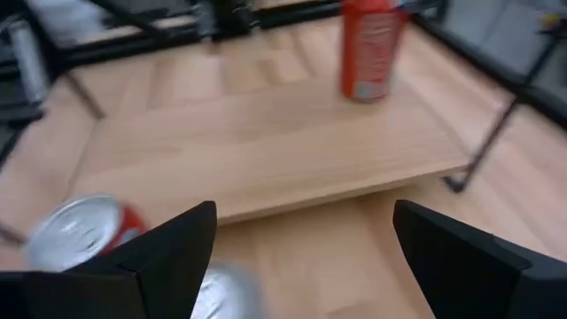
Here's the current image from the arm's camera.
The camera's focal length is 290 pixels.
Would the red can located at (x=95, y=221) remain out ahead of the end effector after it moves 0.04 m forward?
yes

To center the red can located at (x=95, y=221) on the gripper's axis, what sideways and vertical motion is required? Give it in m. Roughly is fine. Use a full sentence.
The alignment correction needed for the red can located at (x=95, y=221) in the gripper's frame is 0.13 m left and 0.04 m down.

